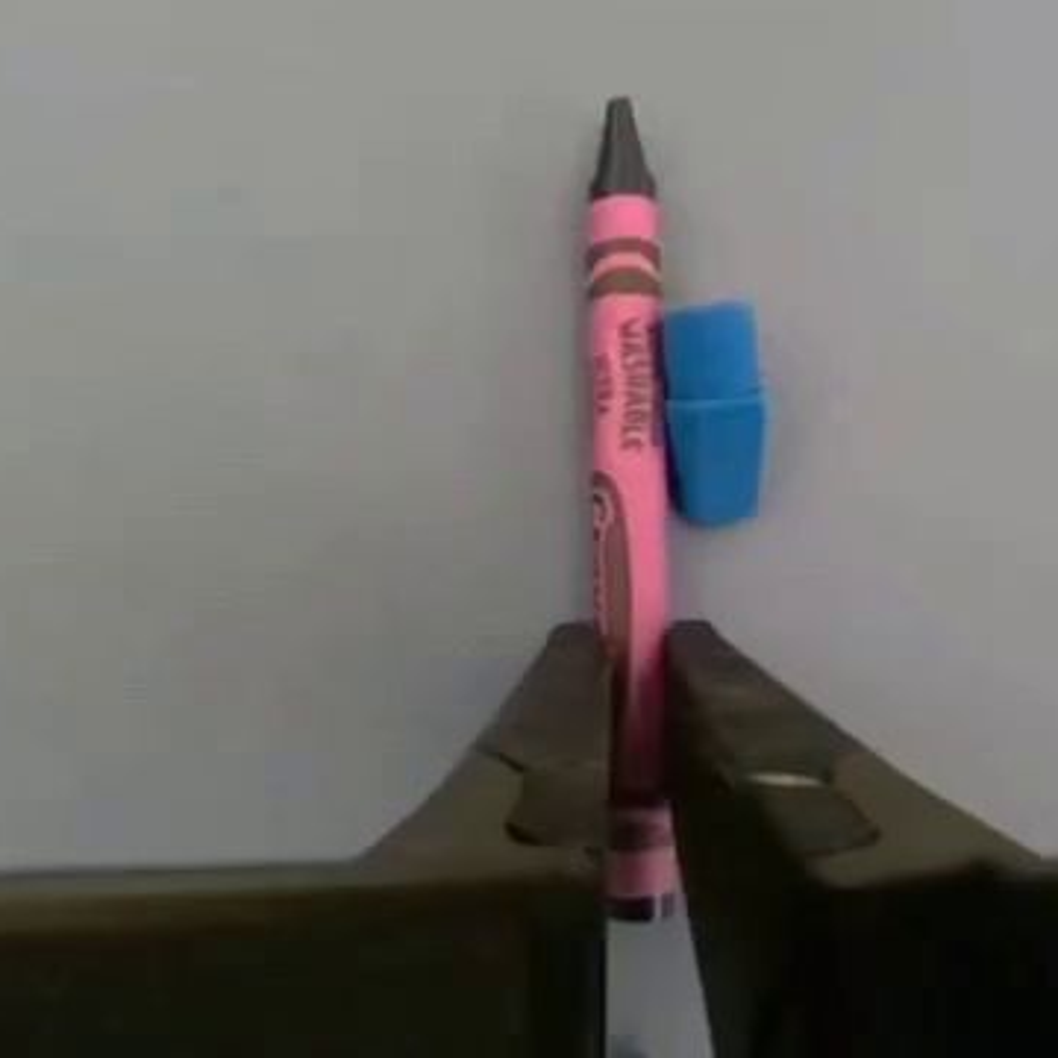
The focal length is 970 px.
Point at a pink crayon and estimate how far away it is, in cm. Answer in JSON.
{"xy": [621, 224], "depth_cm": 9.3}
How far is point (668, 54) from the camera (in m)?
0.102
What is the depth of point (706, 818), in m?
0.083
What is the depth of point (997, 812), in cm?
10.1
